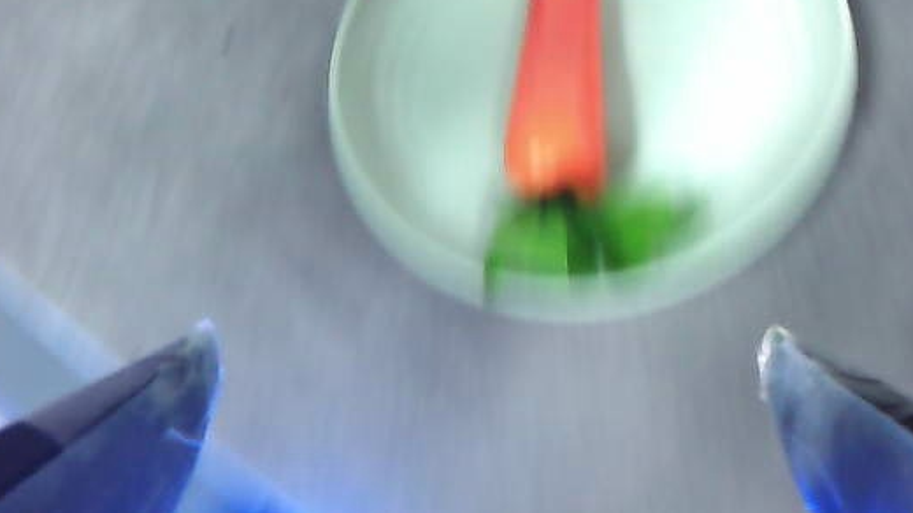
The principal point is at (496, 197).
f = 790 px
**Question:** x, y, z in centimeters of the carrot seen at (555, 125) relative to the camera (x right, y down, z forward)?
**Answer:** (2.1, -2.6, 28.1)

